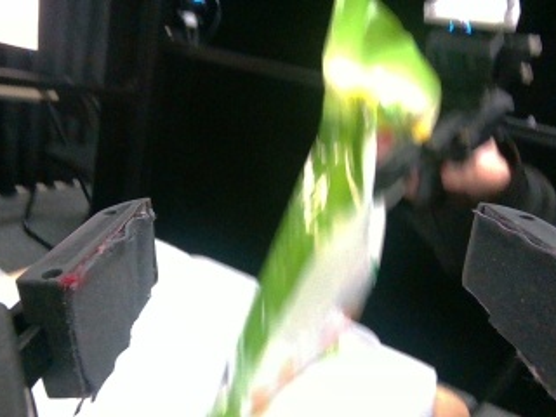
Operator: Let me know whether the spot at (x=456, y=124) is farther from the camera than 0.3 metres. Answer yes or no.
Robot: No.
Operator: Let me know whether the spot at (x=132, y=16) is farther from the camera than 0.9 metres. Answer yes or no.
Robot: Yes.
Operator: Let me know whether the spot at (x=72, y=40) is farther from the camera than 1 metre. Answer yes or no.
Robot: Yes.
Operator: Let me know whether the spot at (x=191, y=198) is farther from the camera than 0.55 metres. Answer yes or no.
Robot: Yes.
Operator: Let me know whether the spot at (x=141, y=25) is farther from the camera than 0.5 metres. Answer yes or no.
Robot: Yes.
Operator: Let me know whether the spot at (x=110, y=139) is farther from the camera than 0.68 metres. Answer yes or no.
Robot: Yes.
